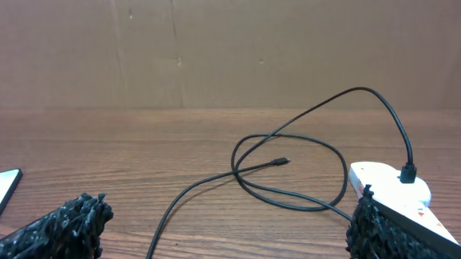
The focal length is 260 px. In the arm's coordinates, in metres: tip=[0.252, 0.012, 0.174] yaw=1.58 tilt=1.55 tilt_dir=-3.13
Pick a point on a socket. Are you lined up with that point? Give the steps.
Socket: at (392, 191)
Spot straight below the gripper: below the image
Offset right in the image ≈ 0.174 m
Offset up in the image ≈ 0.149 m
Image right, in the arm's axes = (cos(yaw), sin(yaw)) = (cos(1.58), sin(1.58)) = (-0.009, 1.000)
Image up, in the arm's axes = (-sin(yaw), cos(yaw)) = (-1.000, -0.009)
Move = offset right × image right + offset up × image up = 0.174 × (-0.009, 1.000) + 0.149 × (-1.000, -0.009) = (-0.151, 0.173) m
New position = tip + move = (0.252, 0.012) + (-0.151, 0.173) = (0.101, 0.185) m
Length of the move = √((-0.151)² + 0.173²) = 0.230 m
Lined up (within 0.02 m)? 0.230 ≥ 0.02, so no
